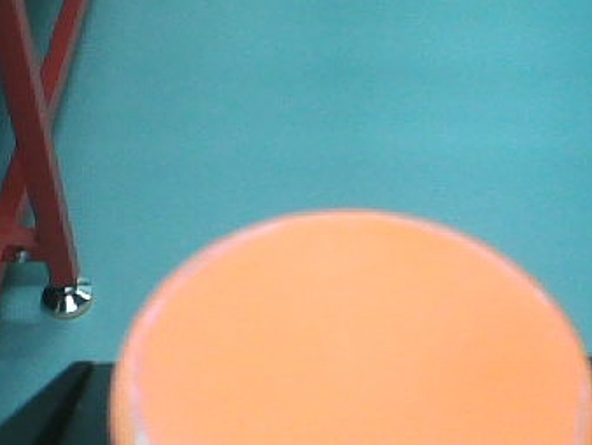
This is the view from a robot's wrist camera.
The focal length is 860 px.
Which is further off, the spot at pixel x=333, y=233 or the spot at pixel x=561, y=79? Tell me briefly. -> That's the spot at pixel x=561, y=79.
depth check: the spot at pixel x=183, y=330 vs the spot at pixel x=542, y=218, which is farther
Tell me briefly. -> the spot at pixel x=542, y=218
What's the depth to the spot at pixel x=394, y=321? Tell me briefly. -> It's 9cm away.
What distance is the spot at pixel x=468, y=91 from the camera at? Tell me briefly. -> Roughly 186cm.
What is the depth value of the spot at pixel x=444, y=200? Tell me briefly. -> Its depth is about 161cm.
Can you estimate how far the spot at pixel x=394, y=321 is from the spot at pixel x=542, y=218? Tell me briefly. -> They're about 156cm apart.
